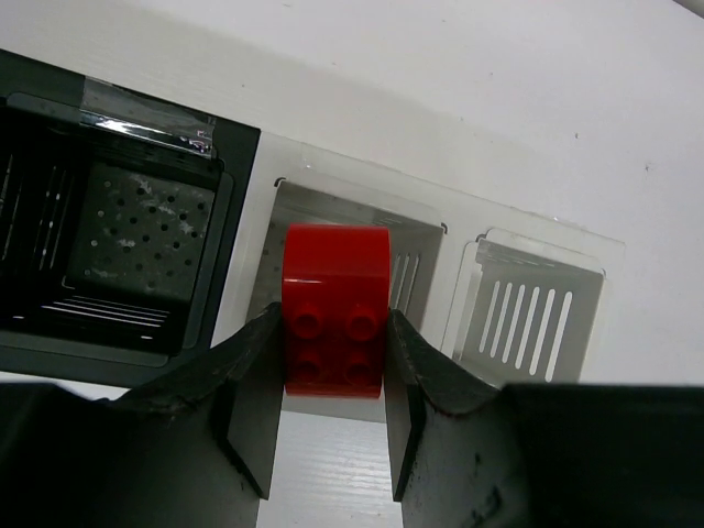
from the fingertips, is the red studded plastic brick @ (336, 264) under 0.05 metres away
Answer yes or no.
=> Yes
